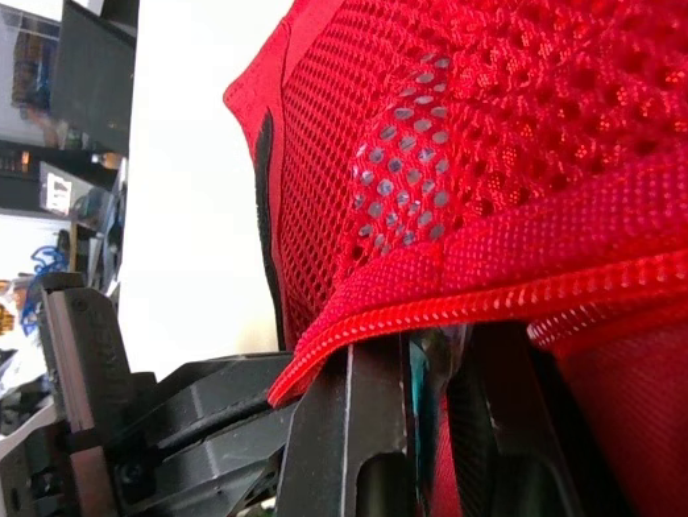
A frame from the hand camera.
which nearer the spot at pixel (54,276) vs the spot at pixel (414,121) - the spot at pixel (414,121)
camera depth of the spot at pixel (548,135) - 7 cm
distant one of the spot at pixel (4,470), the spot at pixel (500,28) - the spot at pixel (4,470)
